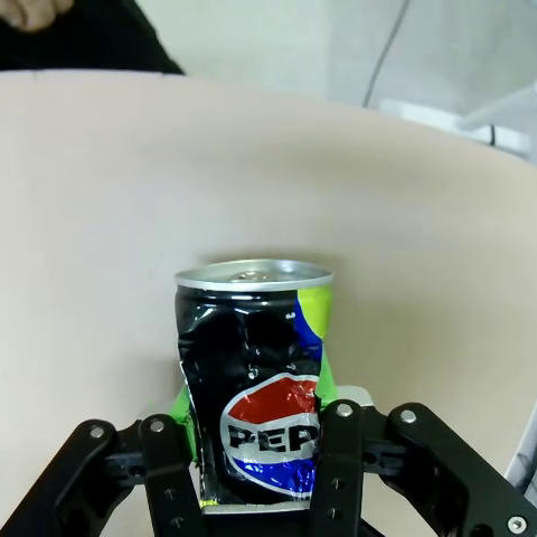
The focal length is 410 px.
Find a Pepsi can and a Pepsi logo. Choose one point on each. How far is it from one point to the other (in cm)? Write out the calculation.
Pepsi can: at (252, 318), depth ≈ 11.5 cm
Pepsi logo: at (270, 427), depth ≈ 11.5 cm
Offset in the image plane ≈ 3.3 cm
Depth offset = 11.5 - 11.5 = 0.0 cm
Straight-line distance = √(offset in the image plane² + depth offset²) = √(3.3² + 0.0²) = 3.3 cm
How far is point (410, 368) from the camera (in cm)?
16.3
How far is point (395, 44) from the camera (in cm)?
93.8
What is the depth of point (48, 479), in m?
0.084
